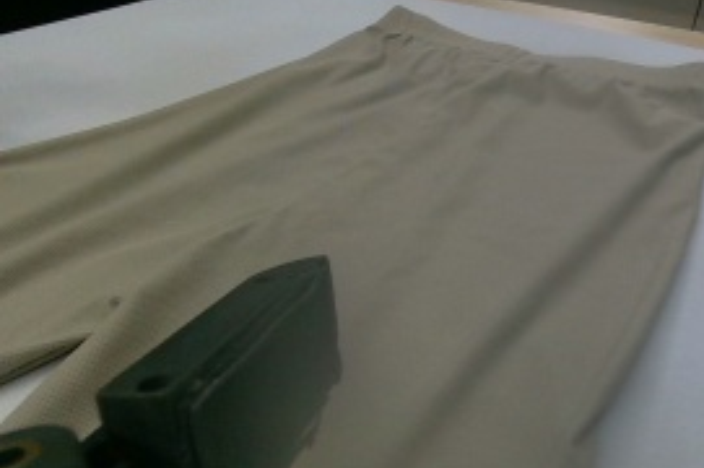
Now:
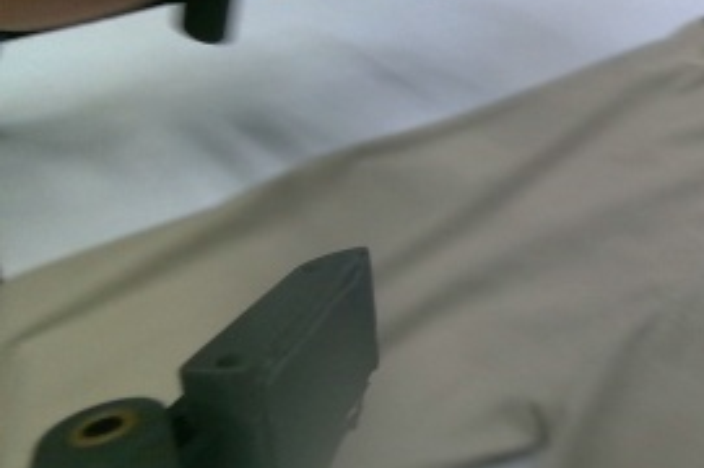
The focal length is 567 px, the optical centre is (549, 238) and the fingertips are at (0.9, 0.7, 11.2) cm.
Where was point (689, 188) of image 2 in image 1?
[317, 143]
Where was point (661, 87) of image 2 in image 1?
[316, 80]
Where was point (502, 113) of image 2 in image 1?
[160, 118]
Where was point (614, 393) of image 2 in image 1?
[196, 280]
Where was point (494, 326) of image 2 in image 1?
[99, 258]
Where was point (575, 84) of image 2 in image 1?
[237, 89]
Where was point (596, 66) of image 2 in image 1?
[261, 73]
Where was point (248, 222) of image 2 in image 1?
out of view
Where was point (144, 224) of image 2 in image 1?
out of view
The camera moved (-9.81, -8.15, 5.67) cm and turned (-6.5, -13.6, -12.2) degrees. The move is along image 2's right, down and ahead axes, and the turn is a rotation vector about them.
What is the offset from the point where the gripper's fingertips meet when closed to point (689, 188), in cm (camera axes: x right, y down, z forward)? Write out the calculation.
Same point in image 1: (317, 143)
Lens distortion: small
Without the rotation = (317, 143) rotated by (6.5, 13.6, 12.2) degrees = (488, 51)
Disparity in x = 488 - 689 = -201 px
Pixels from centre = 488 - 549 = -61 px
Depth = (focal length * move right - pixels from centre * move ahead) / disparity = (567 * (-9.81) - (-61) * 5.67) / (-201) = (-5562.27 - (-345.87)) / (-201) = -5216.4 / (-201) = 26.0 cm
Right of the camera = (x - centre x) * depth / focal length = (689 - 549) * 26.0 / 567 = 6.4 cm
Down from the camera = (y - centre y) * depth / focal length = (188 - 238) * 26.0 / 567 = -2.3 cm
Offset = (right, down, depth) - fingertips = (6.4, -2.3, 26.0) - (0.9, 0.7, 11.2) = (5.5, -3.0, 14.8) cm
Between the fingers? no
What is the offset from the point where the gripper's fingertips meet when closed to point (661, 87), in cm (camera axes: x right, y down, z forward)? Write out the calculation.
Same point in image 1: (316, 80)
Lens distortion: small
Without the rotation = (316, 80) rotated by (6.5, 13.6, 12.2) degrees = (498, -12)
Disparity in x = 498 - 661 = -163 px
Pixels from centre = 498 - 549 = -51 px
Depth = (focal length * move right - pixels from centre * move ahead) / disparity = (567 * (-9.81) - (-51) * 5.67) / (-163) = (-5562.27 - (-289.17)) / (-163) = -5273.1 / (-163) = 32.4 cm
Right of the camera = (x - centre x) * depth / focal length = (661 - 549) * 32.4 / 567 = 6.4 cm
Down from the camera = (y - centre y) * depth / focal length = (87 - 238) * 32.4 / 567 = -8.6 cm
Offset = (right, down, depth) - fingertips = (6.4, -8.6, 32.4) - (0.9, 0.7, 11.2) = (5.5, -9.3, 21.2) cm
Between the fingers? no
